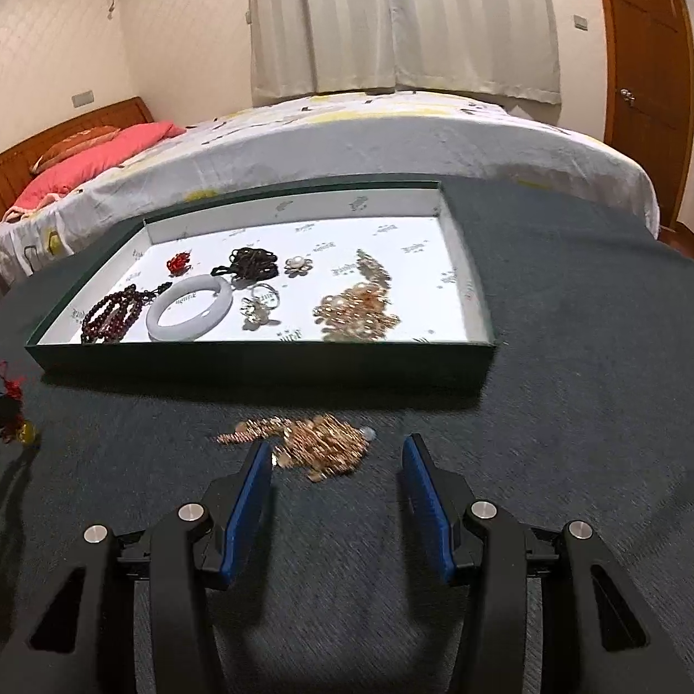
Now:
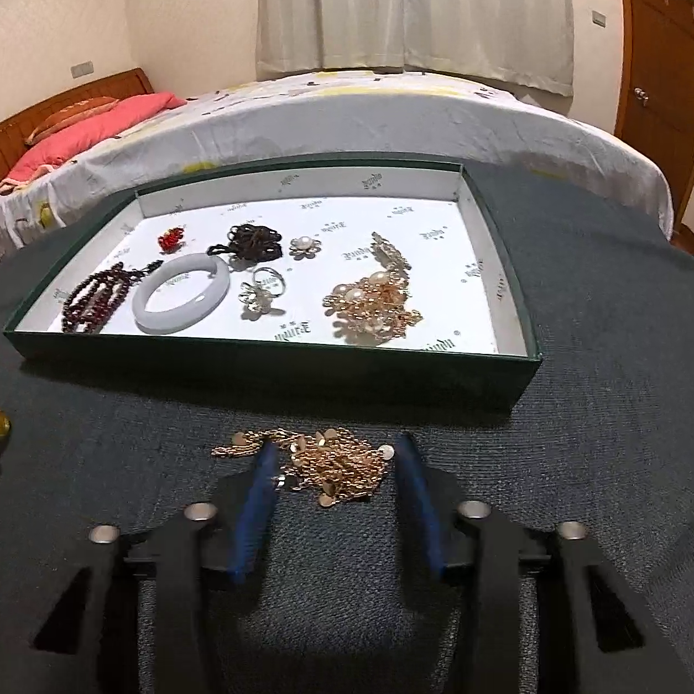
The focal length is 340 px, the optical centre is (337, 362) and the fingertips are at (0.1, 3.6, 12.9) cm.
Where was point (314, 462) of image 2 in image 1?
[303, 441]
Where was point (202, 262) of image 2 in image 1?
[207, 283]
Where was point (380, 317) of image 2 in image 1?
[361, 321]
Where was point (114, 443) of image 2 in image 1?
[130, 441]
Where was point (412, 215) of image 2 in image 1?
[396, 232]
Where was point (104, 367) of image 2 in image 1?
[120, 375]
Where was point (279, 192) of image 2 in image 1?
[275, 217]
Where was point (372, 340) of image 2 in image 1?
[355, 341]
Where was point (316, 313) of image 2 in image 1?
[307, 322]
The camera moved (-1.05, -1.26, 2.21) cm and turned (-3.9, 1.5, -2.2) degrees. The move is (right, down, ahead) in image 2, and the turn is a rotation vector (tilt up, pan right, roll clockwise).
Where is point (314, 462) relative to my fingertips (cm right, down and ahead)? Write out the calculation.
In image 1: (303, 441)
Lens distortion: small
Without the rotation = (303, 441) rotated by (3.9, -1.5, 2.2) degrees = (292, 416)
Disparity in y = 416 - 462 = -46 px
Pixels from centre = 416 - 362 = 54 px
Depth = (focal length * move down - pixels from centre * move ahead) / disparity = (340 * (-1.26) - 54 * 2.21) / (-46) = (-428.4 - 119.34) / (-46) = -547.74 / (-46) = 11.9 cm
Right of the camera = (x - centre x) * depth / focal length = (314 - 337) * 11.9 / 340 = -0.8 cm
Down from the camera = (y - centre y) * depth / focal length = (462 - 362) * 11.9 / 340 = 3.5 cm
From the fingertips = (right, down, depth) - fingertips = (-0.8, 3.5, 11.9) - (0.1, 3.6, 12.9) = (-0.9, -0.1, -1.0) cm
Is that point where the fingertips would close? yes
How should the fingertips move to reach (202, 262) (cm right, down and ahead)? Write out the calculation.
In image 1: (207, 283)
Lens distortion: too large to triangulate
Depth ≈ 21.0 cm
Right of the camera ≈ -9.1 cm
Down from the camera ≈ -6.7 cm
From the fingertips = (right, down, depth) - fingertips = (-9.1, -6.7, 21.0) - (0.1, 3.6, 12.9) = (-9.2, -10.3, 8.1) cm
Is that point where the fingertips would close? no
